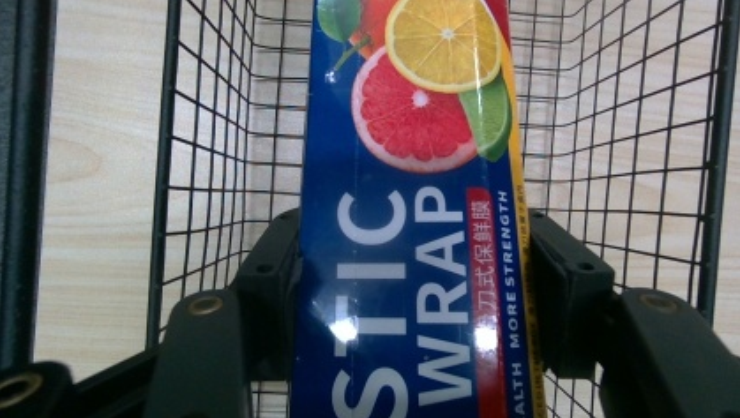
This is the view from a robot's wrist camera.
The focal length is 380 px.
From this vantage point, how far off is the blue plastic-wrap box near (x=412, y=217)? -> That's 6.8 cm.
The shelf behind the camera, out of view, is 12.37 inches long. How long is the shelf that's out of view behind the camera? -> The shelf is 12.37 inches long.
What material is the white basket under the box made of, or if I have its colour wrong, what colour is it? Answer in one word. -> Black
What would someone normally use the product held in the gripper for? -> It is normally used to cover or wrap food to keep it fresh.
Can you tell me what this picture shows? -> A black gripper is holding a blue box of plastic wrap with fruit pictured on it, above a black wire basket on a light wood-grain surface.
